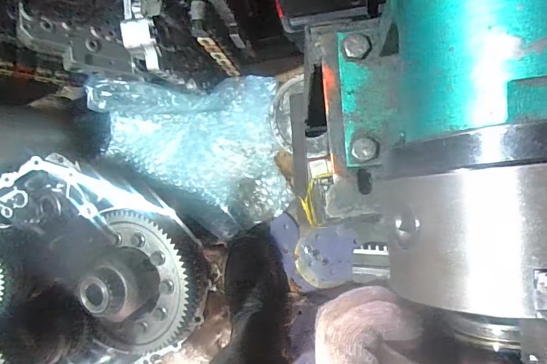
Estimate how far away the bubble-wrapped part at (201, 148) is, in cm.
70.0
